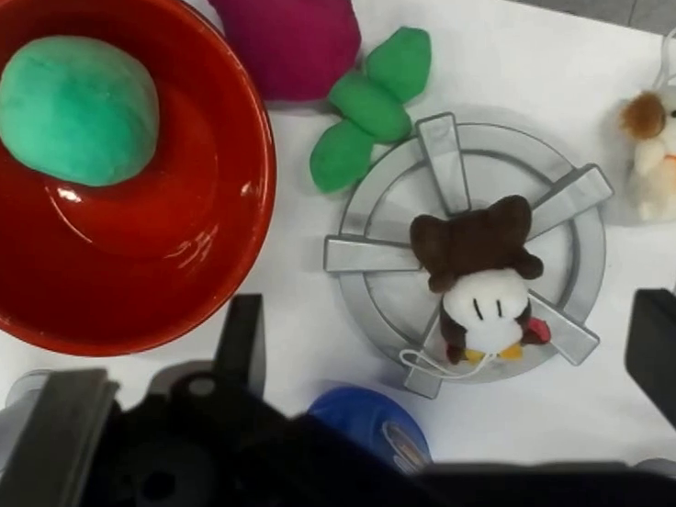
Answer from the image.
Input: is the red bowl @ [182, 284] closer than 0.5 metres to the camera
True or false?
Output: true
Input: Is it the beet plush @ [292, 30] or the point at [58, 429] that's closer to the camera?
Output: the point at [58, 429]
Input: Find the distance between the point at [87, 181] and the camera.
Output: about 0.317 metres
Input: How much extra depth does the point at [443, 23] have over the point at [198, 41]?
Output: about 0.053 metres
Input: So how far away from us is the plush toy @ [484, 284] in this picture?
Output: about 0.306 metres
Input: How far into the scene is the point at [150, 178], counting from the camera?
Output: about 0.365 metres
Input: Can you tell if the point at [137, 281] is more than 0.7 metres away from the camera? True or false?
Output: false
